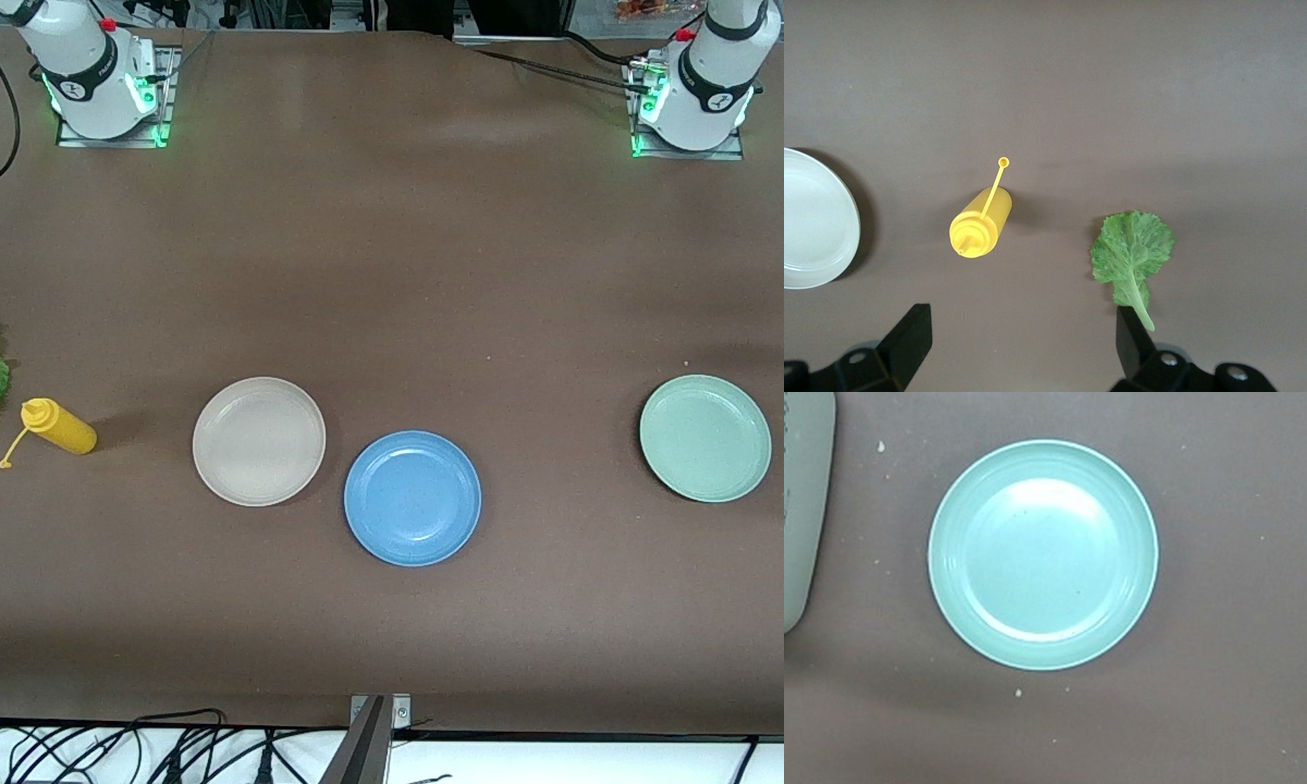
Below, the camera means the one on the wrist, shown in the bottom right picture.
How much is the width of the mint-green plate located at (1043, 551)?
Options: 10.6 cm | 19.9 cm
19.9 cm
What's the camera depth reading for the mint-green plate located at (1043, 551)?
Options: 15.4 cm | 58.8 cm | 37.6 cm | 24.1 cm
58.8 cm
